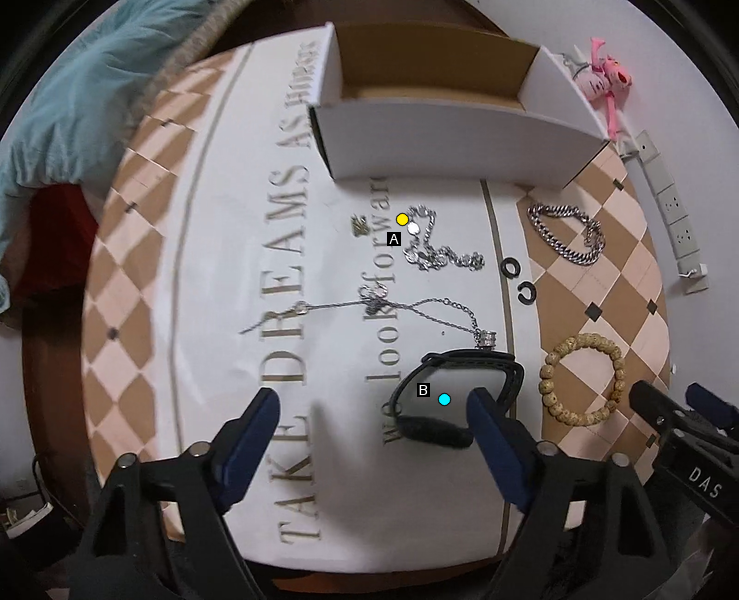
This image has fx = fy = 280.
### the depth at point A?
172 millimeters

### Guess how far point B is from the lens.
154 millimeters

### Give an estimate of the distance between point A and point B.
112 millimeters

